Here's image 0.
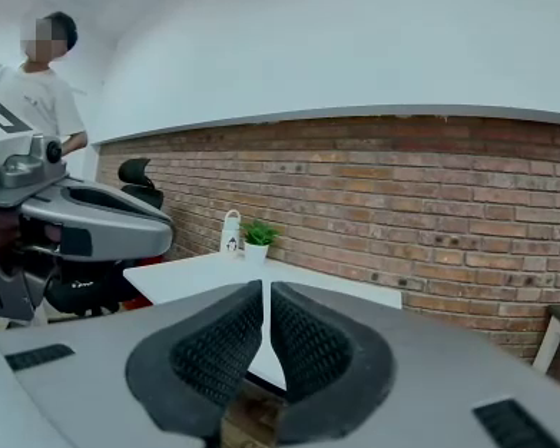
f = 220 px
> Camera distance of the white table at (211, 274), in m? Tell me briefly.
The camera is 0.82 m from the white table at (211, 274).
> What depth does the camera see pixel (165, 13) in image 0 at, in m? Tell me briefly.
Pixel (165, 13) in image 0 sits about 1.52 m away.
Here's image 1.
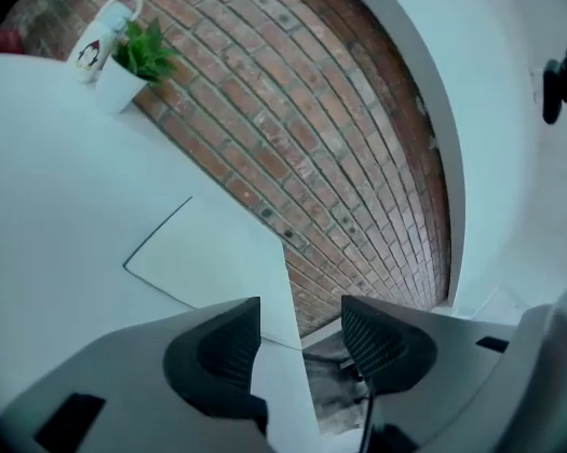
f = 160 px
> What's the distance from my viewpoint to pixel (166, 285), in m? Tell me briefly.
About 0.18 m from the camera.
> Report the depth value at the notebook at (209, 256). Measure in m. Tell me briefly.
It's roughly 0.27 m from the lens.
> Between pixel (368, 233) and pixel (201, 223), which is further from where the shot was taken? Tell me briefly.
I think pixel (368, 233).
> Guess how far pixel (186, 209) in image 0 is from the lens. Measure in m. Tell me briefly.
It's about 1.43 m away.
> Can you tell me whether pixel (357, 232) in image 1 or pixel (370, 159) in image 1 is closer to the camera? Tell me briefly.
It looks like pixel (370, 159) in image 1 is nearer.
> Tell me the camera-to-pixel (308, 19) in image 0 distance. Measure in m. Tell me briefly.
Maybe 0.78 m.
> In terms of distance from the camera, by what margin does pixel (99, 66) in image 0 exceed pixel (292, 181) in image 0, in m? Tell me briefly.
by 1.19 m
